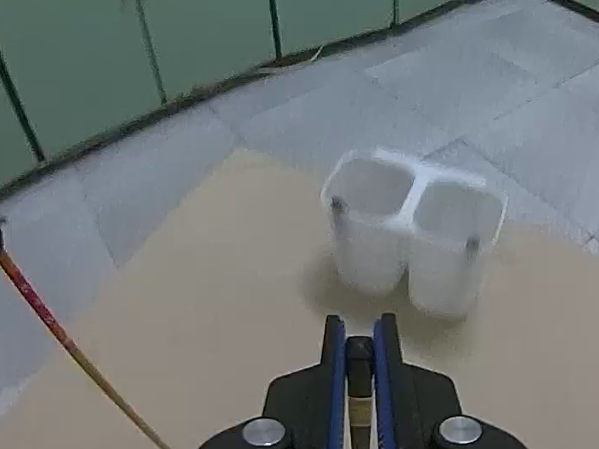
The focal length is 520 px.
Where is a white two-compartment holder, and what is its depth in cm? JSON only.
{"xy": [398, 213], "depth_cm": 42.7}
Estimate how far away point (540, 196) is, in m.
1.32
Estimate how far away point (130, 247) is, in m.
1.23
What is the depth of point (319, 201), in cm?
60.9
